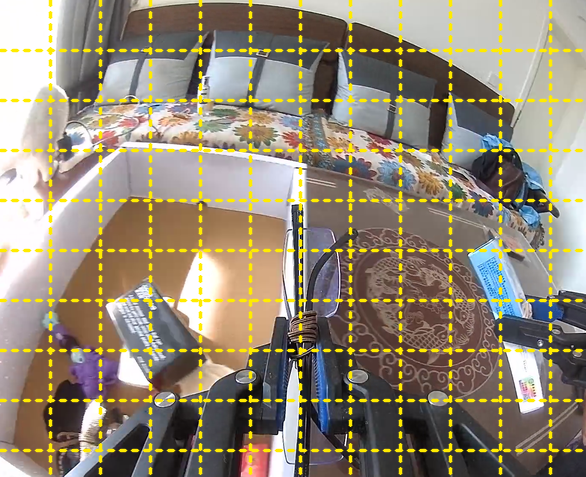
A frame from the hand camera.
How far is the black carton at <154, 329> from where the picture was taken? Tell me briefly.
About 19.9 cm from the camera.
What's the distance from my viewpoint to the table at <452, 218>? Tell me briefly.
Roughly 61.2 cm.
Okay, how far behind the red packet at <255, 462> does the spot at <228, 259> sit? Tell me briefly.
It's 18.8 cm farther away.
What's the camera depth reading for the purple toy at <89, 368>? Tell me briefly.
17.7 cm.
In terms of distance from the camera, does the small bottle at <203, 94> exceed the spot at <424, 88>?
Nope
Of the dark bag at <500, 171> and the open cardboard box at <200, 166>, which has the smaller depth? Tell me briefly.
It looks like the open cardboard box is nearer.
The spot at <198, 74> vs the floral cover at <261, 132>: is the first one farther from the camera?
Yep
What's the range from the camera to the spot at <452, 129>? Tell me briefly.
I'd estimate 124.5 cm.
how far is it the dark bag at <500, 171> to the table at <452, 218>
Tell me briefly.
It comes to 92.8 cm.
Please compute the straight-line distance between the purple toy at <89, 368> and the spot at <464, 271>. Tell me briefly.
~62.3 cm
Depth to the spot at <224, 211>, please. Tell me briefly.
Roughly 42.2 cm.
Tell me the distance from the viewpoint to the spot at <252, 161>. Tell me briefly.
Looks like 37.6 cm.
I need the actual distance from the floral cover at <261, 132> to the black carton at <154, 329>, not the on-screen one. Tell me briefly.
It's about 84.3 cm.
